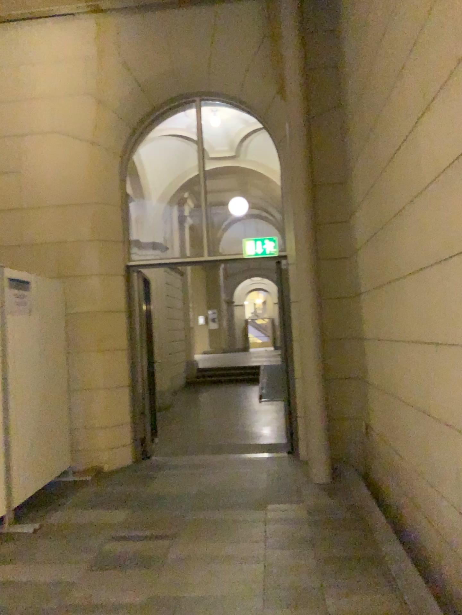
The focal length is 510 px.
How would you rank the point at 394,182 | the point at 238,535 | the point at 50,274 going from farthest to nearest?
the point at 50,274, the point at 238,535, the point at 394,182

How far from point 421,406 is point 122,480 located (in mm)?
3125

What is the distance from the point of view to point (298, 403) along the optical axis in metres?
4.61

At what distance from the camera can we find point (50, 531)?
12.0ft

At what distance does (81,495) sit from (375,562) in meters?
2.64

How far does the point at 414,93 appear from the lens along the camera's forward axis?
102 inches

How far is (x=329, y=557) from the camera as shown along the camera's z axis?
302 centimetres

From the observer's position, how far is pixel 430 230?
8.13ft

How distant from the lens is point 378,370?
381cm

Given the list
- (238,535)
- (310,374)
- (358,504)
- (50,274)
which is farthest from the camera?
(50,274)

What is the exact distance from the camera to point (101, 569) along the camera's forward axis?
3.00 meters

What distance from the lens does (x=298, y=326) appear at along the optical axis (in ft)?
15.0

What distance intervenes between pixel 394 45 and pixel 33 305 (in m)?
3.32

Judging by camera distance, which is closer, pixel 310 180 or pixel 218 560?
pixel 218 560

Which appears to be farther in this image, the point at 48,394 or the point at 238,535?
the point at 48,394

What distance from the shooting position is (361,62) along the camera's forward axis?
381cm

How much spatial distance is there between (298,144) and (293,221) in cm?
73

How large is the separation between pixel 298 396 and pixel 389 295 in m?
1.60

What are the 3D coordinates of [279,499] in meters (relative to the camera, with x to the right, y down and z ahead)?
(0.39, 1.59, 4.10)

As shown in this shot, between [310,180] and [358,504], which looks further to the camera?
[310,180]

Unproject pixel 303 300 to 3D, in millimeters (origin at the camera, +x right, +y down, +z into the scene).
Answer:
(652, -4, 4574)

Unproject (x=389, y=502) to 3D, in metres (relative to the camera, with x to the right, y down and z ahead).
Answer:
(1.12, 1.42, 3.62)

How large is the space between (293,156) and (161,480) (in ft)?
10.6
